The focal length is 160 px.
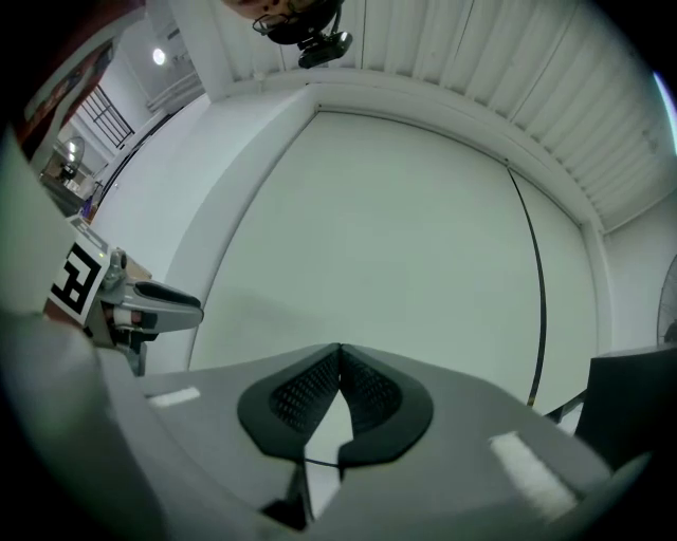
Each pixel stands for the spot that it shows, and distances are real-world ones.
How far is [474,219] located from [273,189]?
40.92 inches

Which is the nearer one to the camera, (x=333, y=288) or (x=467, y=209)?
(x=333, y=288)

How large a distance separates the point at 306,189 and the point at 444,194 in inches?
27.95

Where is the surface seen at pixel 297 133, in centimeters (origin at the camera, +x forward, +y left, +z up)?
(87.9, 29.2, 92.3)

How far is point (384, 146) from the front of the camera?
0.818m

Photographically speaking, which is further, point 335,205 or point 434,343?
point 335,205

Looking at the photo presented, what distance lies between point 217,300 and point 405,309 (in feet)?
2.422

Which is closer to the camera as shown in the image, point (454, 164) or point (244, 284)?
point (244, 284)

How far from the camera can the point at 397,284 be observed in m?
0.573

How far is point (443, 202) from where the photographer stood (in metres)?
0.692

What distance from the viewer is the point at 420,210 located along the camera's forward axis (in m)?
0.672

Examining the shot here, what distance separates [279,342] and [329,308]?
0.217 metres

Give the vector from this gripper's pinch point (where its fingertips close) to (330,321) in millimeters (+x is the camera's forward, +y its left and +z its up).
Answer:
(429, 27, -131)

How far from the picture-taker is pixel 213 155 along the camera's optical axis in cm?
54.5

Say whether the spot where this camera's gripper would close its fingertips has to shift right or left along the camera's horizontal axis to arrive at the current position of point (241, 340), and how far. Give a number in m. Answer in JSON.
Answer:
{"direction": "left", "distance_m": 0.360}

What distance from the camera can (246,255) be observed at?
1.994ft

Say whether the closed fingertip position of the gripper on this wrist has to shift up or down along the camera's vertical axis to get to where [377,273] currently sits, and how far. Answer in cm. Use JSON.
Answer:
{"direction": "up", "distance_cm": 3.6}

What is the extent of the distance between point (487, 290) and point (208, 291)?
3.998 ft

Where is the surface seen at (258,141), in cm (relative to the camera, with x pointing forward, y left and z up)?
(60.6, 40.0, 62.4)

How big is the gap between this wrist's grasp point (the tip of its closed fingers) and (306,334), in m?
0.464

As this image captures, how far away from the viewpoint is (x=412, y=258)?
60.3cm

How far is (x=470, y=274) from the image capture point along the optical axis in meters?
0.585

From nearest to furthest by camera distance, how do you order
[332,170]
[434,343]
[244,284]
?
1. [434,343]
2. [244,284]
3. [332,170]

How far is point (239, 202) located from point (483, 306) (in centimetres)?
118.5

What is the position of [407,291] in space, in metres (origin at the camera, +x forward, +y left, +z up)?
(0.566, -0.250, -0.084)

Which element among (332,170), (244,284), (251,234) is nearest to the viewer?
(244,284)

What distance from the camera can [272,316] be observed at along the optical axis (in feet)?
1.766
